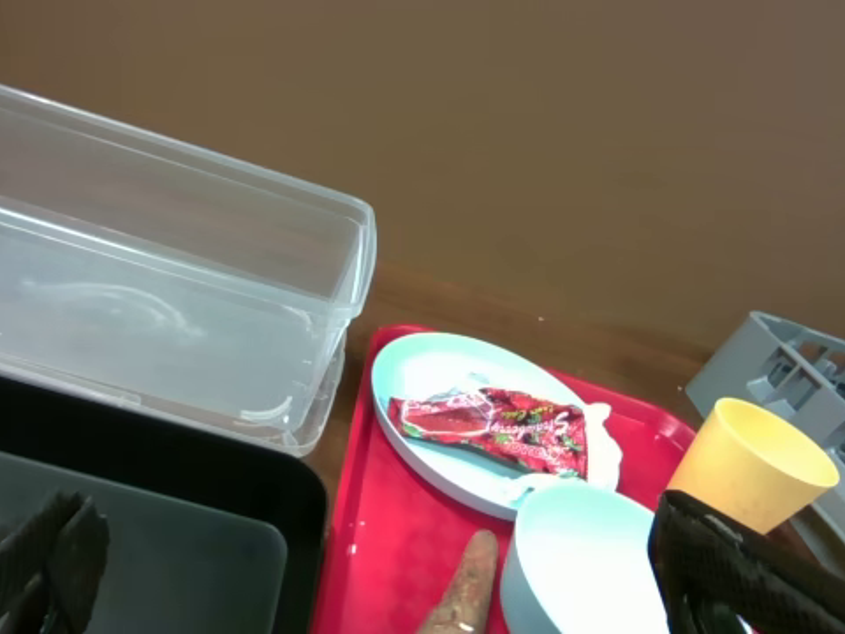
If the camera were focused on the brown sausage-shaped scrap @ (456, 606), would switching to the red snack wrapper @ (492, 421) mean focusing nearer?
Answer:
no
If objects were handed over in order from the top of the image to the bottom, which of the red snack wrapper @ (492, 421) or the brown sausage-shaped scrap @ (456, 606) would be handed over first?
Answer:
the red snack wrapper
